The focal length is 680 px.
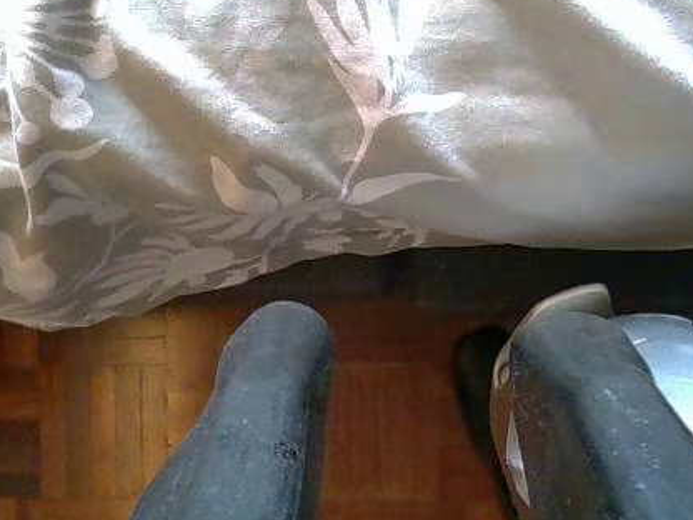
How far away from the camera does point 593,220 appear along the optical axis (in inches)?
9.17

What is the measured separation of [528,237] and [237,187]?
0.353ft

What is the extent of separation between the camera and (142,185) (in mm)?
225

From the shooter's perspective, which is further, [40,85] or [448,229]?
[448,229]

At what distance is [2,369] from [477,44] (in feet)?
2.161

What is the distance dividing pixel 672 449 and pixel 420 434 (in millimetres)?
598

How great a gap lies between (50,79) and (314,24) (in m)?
0.080

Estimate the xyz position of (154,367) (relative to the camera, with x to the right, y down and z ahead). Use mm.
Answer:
(-193, 108, 672)

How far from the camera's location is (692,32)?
18.6 centimetres

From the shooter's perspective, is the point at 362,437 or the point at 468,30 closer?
the point at 468,30

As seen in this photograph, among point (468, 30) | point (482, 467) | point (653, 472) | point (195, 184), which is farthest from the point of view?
point (482, 467)

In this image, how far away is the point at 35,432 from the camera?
0.685 meters

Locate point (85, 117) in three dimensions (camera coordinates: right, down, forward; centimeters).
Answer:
(-7.9, -4.3, 21.0)

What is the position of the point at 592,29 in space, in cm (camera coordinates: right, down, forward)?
(6.9, -6.5, 19.0)

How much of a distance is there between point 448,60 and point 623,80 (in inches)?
2.00

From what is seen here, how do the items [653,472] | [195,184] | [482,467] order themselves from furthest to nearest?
[482,467] → [195,184] → [653,472]

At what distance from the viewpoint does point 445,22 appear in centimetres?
19.6

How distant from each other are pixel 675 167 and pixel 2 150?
8.42 inches

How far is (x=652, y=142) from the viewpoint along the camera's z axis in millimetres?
203

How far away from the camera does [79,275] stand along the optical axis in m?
0.271

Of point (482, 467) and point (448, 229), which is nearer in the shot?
point (448, 229)

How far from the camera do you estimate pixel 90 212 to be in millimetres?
235

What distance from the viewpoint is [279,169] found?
0.219m
